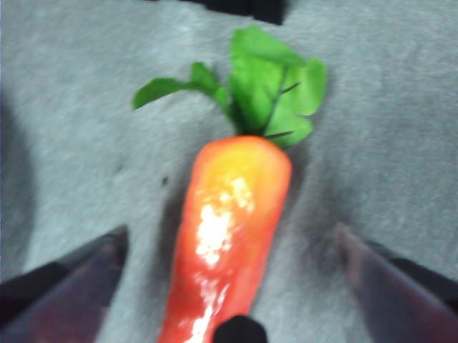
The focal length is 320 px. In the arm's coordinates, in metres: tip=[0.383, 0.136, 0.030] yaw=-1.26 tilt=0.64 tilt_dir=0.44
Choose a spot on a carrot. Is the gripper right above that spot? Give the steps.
Carrot: at (230, 229)
Where the gripper would land: (234, 232)
Error right in the picture ≈ 0.000 m
Error up in the picture ≈ 0.001 m
Picture right, in the arm's axes = (cos(yaw), sin(yaw)) = (cos(-1.26), sin(-1.26)) = (0.306, -0.952)
Picture up, in the arm's axes = (-sin(yaw), cos(yaw)) = (0.952, 0.306)
Move = error right × picture right + error up × picture up = 0.000 × (0.306, -0.952) + 0.001 × (0.952, 0.306) = (0.001, 0.000) m
New position = tip + move = (0.383, 0.136) + (0.001, 0.000) = (0.384, 0.136) m
Length of the move = √(0.001² + 0.000²) = 0.001 m
Lined up (within 0.02 m)? 0.001 < 0.02, so yes
